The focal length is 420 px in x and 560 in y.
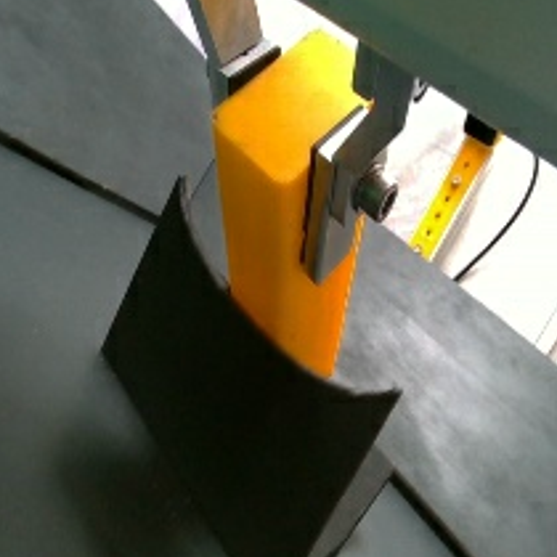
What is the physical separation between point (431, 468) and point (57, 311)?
297 mm

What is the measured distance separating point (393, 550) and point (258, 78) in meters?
0.22

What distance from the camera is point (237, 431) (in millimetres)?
156

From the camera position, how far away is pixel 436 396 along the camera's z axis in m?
0.38

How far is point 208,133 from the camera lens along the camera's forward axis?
564 millimetres

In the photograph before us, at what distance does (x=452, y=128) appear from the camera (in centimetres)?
59.7

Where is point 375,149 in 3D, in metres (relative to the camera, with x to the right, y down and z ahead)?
(0.024, -0.024, 0.105)

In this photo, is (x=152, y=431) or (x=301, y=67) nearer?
(x=301, y=67)

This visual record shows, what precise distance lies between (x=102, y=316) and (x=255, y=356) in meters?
0.11

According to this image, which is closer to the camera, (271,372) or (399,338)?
(271,372)

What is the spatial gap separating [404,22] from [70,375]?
0.516 ft

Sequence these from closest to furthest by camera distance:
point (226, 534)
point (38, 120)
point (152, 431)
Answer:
point (226, 534), point (152, 431), point (38, 120)

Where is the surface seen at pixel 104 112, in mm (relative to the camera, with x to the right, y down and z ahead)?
(-174, -124, 409)

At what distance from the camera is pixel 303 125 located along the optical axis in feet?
0.39

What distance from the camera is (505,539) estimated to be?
318 mm

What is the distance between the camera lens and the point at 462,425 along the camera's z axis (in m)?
0.37

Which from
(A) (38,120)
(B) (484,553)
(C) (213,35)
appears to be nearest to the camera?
(C) (213,35)

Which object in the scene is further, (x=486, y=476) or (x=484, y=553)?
(x=486, y=476)

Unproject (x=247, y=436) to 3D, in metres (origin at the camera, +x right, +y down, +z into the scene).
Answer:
(-0.012, 0.044, 0.154)

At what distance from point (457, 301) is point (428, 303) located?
34 mm

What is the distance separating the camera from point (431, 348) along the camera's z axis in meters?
0.41

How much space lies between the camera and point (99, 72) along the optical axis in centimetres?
40.7

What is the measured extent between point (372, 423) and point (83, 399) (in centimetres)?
11.2
